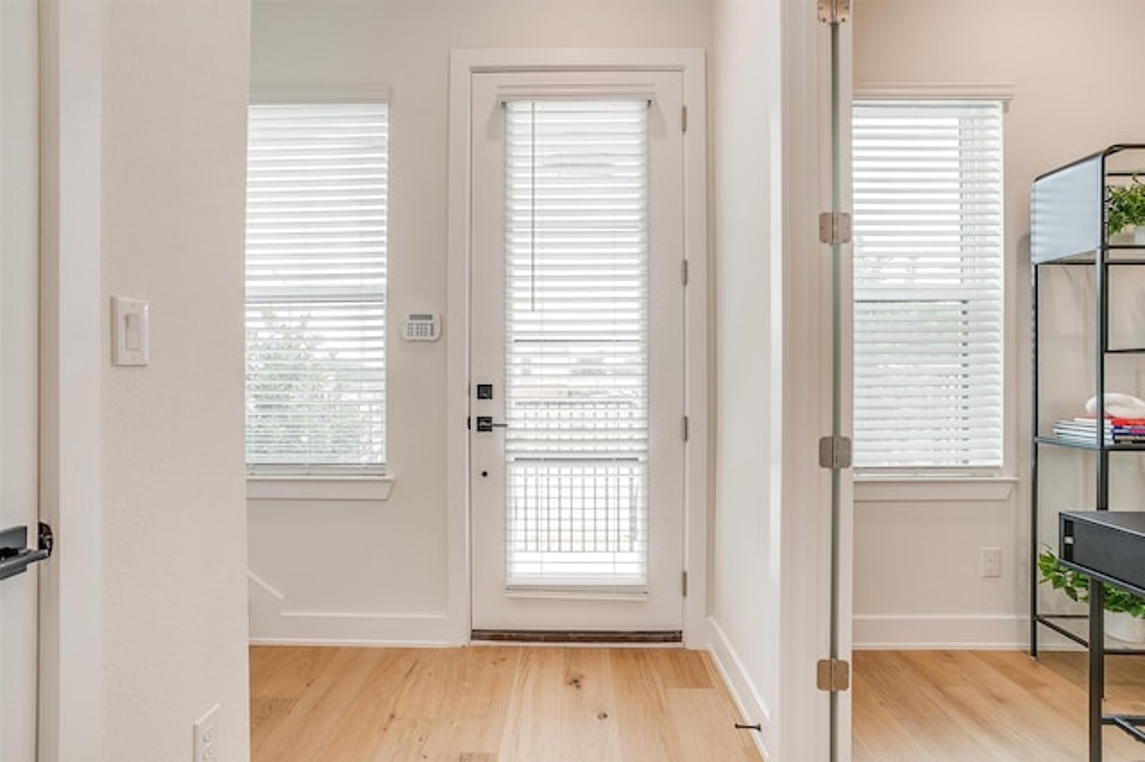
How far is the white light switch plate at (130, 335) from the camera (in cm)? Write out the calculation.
Opposite edges: (130, 297), (130, 367)
Actual span ≈ 12.8 cm
Apparent span = 367 - 297 = 70 px
Focal length ≈ 600 px
Distance from the camera = focal length × actual span / apparent span = 600 × 12.8 / 70 = 109.7 cm
